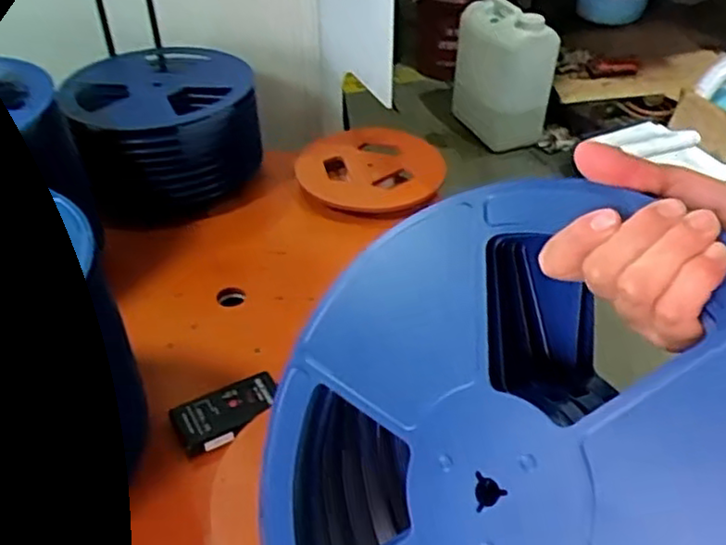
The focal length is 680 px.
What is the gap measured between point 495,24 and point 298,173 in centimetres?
104.5

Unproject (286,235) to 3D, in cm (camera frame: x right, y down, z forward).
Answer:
(-12.3, -5.9, 108.9)

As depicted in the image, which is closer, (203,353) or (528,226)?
(528,226)

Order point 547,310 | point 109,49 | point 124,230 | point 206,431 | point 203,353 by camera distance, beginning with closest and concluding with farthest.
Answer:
1. point 547,310
2. point 206,431
3. point 203,353
4. point 124,230
5. point 109,49

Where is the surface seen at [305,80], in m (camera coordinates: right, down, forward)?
(-0.117, -0.388, 1.366)

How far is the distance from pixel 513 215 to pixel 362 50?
0.987m

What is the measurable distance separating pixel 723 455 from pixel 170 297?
2.547 ft

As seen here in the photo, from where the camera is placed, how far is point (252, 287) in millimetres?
994

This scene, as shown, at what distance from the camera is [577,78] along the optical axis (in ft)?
6.854

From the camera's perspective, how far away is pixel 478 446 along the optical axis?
34.9cm

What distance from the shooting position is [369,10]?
118.9cm

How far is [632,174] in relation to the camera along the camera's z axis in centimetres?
34.1

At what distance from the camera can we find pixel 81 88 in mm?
1030

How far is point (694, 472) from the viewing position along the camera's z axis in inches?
11.43

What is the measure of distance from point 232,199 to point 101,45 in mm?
348

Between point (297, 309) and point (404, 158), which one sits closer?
point (297, 309)

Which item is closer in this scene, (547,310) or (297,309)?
(547,310)

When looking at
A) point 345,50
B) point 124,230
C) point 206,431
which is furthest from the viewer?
point 345,50

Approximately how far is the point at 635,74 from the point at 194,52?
1.463 m

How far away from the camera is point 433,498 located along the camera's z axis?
1.173 ft

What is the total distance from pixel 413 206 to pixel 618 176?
777mm

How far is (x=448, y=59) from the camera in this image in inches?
89.48

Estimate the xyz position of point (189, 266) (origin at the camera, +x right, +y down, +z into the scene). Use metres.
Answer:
(-0.252, -0.009, 0.979)
